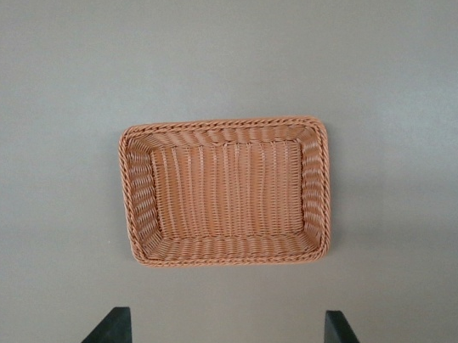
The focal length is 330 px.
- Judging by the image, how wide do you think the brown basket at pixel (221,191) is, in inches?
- It's about 9.5 in across.
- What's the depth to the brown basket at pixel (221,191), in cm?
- Somewhere near 61.0 cm.
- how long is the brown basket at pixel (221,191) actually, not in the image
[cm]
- About 34.4 cm, I think.
